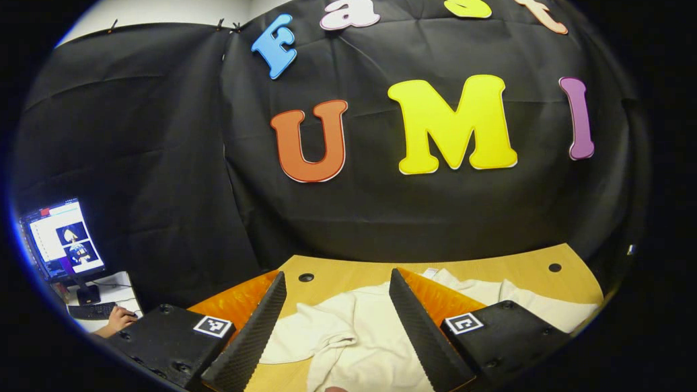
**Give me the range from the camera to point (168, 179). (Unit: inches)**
24.5 inches

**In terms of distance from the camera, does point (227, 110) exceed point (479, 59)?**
yes

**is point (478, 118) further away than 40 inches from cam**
no

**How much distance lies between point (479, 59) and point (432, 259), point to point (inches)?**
27.5 inches

